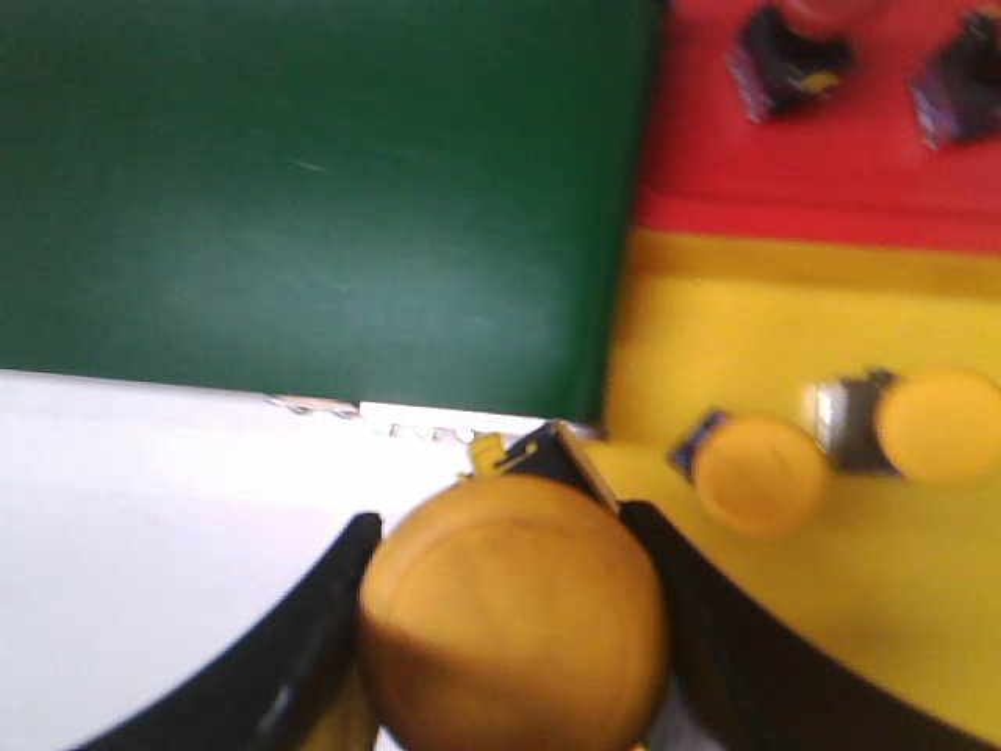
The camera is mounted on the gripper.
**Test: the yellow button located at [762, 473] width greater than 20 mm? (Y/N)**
Y

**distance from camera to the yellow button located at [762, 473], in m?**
0.231 m

